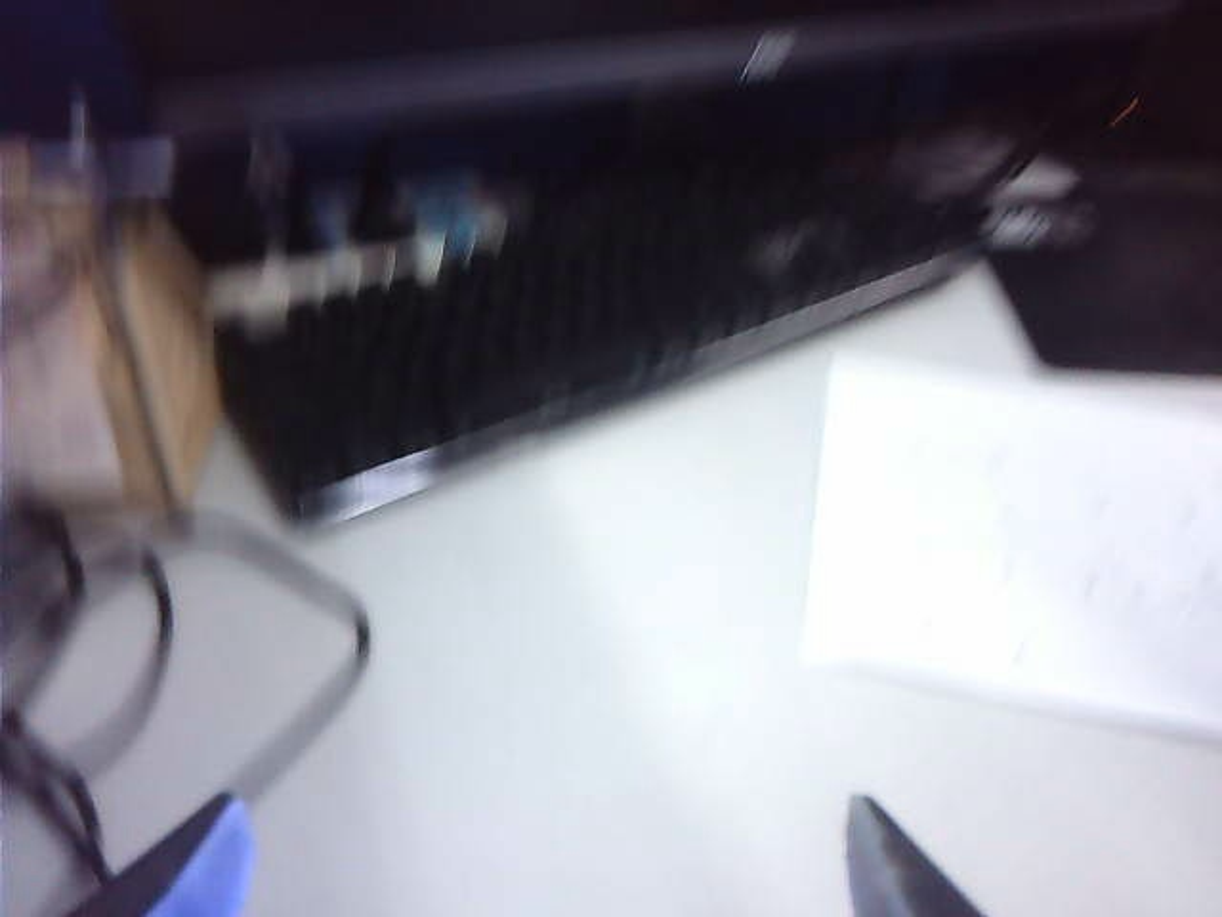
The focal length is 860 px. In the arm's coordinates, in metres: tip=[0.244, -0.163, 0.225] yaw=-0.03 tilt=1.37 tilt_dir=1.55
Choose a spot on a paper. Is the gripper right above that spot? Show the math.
Paper: at (1011, 547)
Going straight down, the gripper lands: below the image
Error right in the image ≈ 0.176 m
Error up in the image ≈ 0.227 m
Image right, in the arm's axes = (cos(yaw), sin(yaw)) = (cos(-0.03), sin(-0.03)) = (1.000, -0.030)
Image up, in the arm's axes = (-sin(yaw), cos(yaw)) = (0.030, 1.000)
Move = error right · image right + error up · image up = 0.176 · (1.000, -0.030) + 0.227 · (0.030, 1.000) = (0.183, 0.222) m
New position = tip + move = (0.244, -0.163) + (0.183, 0.222) = (0.427, 0.059) m
Distance to move = √(0.183² + 0.222²) = 0.288 m
Lined up (within 0.02 m)? 0.288 ≥ 0.02, so no
